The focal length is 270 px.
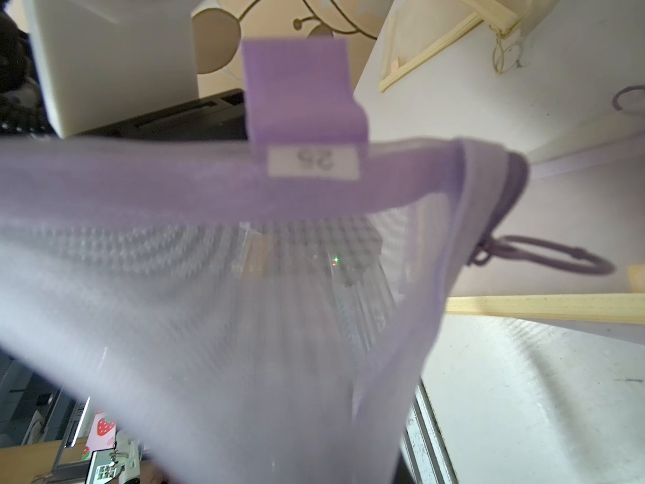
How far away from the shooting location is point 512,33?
0.228 m

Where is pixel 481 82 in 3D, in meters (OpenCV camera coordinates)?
(0.160, -0.149, 0.253)

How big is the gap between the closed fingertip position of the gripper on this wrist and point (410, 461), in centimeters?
25.6

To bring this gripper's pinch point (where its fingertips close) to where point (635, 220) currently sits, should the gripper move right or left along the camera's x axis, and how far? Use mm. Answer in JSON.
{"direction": "right", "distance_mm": 174}

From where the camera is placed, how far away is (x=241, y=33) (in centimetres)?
56.0

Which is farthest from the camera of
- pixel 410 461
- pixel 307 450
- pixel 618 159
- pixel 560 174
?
pixel 410 461

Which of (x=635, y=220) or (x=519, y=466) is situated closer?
(x=635, y=220)

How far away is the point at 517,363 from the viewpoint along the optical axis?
193 mm

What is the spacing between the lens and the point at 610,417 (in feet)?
0.469

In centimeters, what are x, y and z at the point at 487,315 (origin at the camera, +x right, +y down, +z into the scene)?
(14.2, 5.8, 21.9)

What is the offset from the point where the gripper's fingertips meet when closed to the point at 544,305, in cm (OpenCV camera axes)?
(14.9, -0.6, 8.4)

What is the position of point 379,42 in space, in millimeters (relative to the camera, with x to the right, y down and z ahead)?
(107, -343, 487)

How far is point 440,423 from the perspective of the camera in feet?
0.818

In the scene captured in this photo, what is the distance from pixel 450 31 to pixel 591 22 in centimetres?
16.3

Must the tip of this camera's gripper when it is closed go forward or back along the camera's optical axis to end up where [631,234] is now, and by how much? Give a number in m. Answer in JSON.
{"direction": "forward", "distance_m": 0.046}

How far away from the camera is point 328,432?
6.9 cm

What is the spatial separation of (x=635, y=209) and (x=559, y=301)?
0.067 m

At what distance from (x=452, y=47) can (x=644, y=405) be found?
1.121 feet

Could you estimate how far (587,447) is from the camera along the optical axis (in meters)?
0.151

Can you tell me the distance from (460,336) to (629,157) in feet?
0.563

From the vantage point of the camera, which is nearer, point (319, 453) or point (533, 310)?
point (319, 453)

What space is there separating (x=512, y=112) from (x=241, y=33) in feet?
1.809

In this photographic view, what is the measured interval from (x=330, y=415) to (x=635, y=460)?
19.1cm

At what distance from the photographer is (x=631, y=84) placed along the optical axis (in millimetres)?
148

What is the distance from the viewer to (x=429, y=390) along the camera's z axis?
26.6 cm

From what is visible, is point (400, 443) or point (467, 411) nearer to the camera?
point (467, 411)

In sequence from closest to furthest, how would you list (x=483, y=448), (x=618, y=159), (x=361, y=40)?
(x=618, y=159) → (x=483, y=448) → (x=361, y=40)
